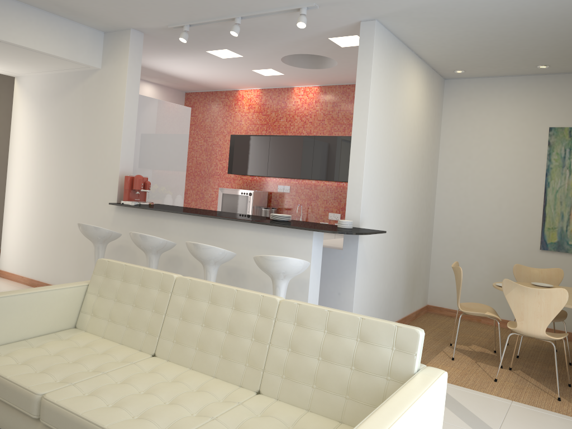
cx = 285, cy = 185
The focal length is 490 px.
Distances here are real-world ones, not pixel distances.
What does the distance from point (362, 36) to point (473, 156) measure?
271 centimetres

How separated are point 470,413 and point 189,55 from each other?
523 centimetres

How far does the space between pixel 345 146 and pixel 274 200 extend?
1683mm

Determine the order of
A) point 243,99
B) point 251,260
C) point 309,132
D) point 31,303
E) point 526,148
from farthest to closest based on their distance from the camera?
point 243,99 → point 309,132 → point 526,148 → point 251,260 → point 31,303

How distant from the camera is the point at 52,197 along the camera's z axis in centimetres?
625

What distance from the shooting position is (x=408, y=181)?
575cm

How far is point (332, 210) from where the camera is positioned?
7602 mm

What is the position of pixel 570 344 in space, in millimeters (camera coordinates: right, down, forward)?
(3267, 1832, 5676)

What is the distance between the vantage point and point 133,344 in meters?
3.11

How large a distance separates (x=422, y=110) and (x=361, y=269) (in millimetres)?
2322

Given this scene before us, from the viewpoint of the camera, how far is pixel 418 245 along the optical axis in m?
6.23

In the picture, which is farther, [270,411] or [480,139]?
[480,139]

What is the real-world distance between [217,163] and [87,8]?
416 cm

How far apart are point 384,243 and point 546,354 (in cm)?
207

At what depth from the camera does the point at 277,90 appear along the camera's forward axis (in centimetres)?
825

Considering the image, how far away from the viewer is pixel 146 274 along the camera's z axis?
3257mm

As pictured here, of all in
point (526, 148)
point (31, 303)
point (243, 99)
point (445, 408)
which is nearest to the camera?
point (31, 303)

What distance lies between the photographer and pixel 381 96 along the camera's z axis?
4904 millimetres

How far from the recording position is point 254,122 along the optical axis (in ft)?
27.8

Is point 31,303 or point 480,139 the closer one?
point 31,303

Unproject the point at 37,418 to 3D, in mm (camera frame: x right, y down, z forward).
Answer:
(-1224, 1151, 2438)

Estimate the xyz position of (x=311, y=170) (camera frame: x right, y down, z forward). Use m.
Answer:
(0.39, -0.23, 7.42)
